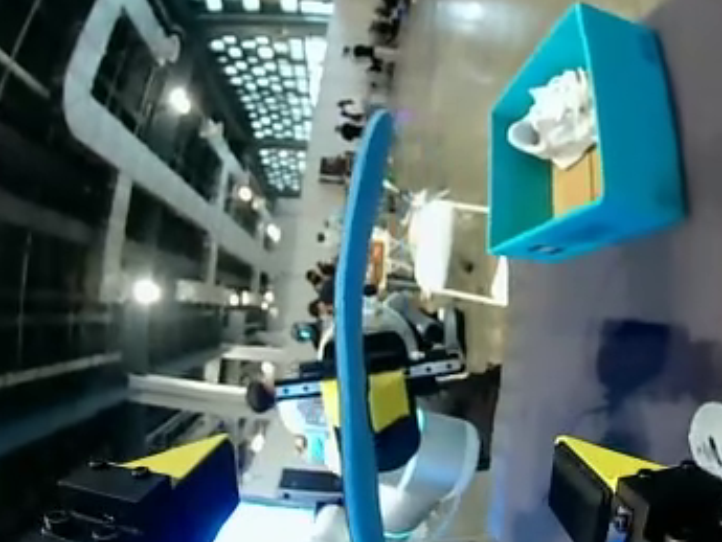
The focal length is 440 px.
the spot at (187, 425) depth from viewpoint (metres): 7.16
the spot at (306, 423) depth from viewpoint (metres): 2.99
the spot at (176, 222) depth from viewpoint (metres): 7.60
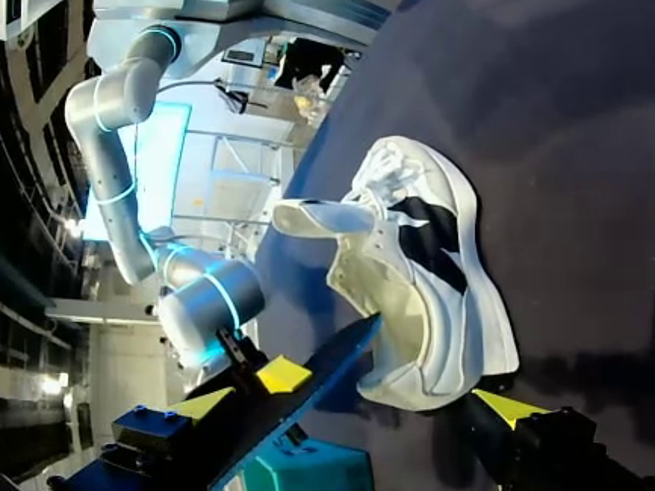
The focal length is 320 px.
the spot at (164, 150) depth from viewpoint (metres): 1.98
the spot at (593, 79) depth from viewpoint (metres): 0.16
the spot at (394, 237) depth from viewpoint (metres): 0.24
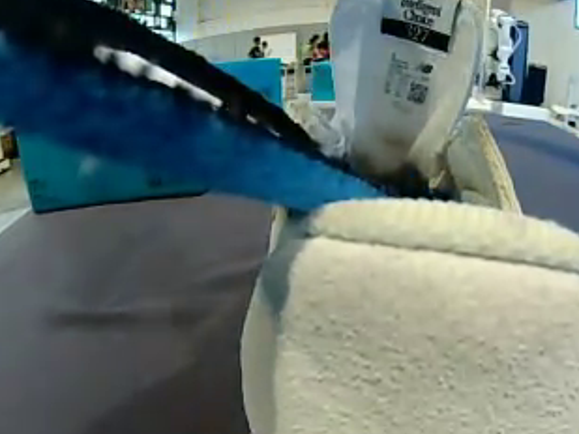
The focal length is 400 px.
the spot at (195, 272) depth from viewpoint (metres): 0.27
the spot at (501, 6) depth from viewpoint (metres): 4.83
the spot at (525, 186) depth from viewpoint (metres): 0.39
